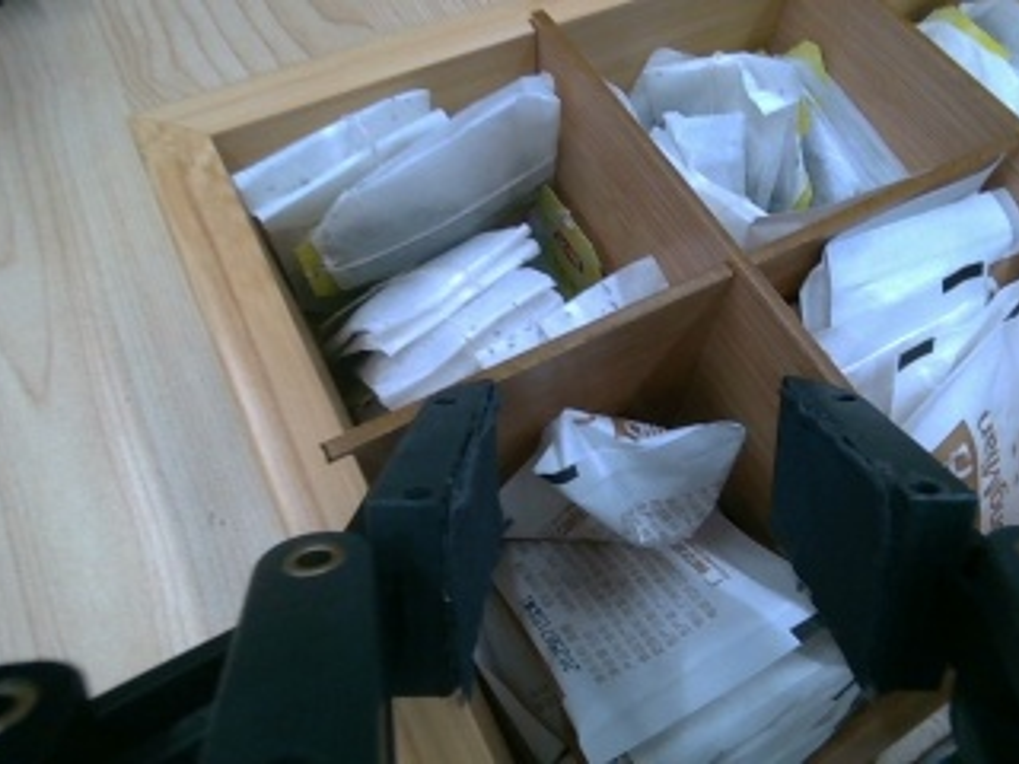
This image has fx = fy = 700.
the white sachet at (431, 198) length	2.2 in
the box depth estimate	5.1 in
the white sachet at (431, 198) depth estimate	5.4 in
